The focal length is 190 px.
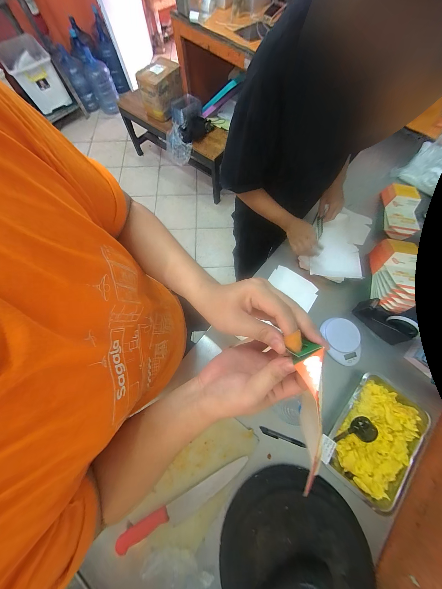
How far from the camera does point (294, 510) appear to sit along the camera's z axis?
46.1 cm

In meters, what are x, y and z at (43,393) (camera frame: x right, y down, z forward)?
(-0.150, 0.084, 0.161)

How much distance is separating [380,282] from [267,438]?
617 millimetres

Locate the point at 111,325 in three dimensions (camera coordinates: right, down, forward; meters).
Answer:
(-0.146, 0.041, 0.254)

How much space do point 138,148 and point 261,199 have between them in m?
2.128

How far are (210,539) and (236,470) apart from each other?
0.174 meters

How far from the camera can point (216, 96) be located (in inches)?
63.11

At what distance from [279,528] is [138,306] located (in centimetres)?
62.0

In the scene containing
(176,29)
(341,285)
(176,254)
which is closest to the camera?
(176,254)

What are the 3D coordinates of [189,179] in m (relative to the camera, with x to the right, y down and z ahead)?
(-0.320, -1.168, 1.928)

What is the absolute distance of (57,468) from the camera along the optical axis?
0.169 m

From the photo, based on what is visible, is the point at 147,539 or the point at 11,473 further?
the point at 147,539

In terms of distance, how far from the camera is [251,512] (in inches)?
18.62

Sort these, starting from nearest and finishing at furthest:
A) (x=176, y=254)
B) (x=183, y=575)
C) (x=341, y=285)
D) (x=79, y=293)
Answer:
(x=79, y=293)
(x=176, y=254)
(x=183, y=575)
(x=341, y=285)

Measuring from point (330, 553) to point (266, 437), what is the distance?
0.808 feet

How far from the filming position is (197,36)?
129.9 cm

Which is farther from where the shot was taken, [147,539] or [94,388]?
[147,539]

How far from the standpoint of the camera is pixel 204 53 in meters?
1.406

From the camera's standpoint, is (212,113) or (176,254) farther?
(212,113)

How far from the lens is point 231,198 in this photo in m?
1.869

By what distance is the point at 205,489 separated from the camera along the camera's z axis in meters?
0.505

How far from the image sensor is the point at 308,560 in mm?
427

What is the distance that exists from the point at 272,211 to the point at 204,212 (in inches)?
55.42
